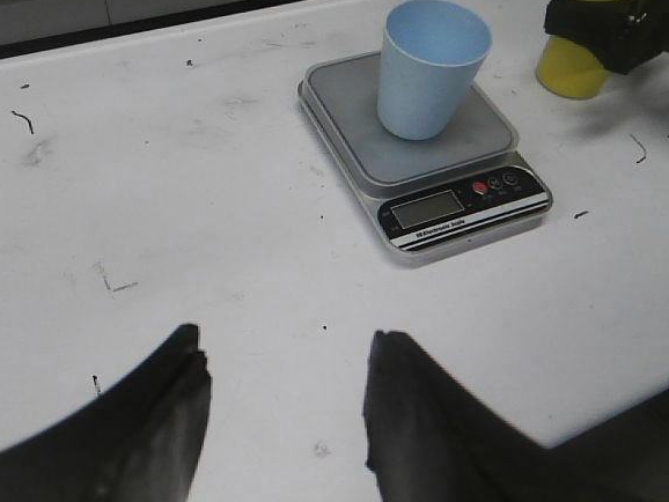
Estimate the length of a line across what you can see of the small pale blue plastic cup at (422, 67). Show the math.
Physical size ≈ 7.0 cm
Edges: (382, 47), (468, 90)
Size in pixels = √((468 − 382)² + (90 − 47)²) = 96 px
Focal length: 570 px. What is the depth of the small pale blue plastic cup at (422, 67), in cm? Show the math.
Distance from the camera = focal length × physical size / size in pixels = 570 × 7.0 / 96 = 41.6 cm
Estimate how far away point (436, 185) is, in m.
0.444
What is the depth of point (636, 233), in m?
0.460
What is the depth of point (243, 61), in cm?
55.1
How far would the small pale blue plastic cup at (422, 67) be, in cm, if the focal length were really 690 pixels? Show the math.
Distance from the camera = focal length × physical size / size in pixels = 690 × 7.0 / 96 = 50.3 cm
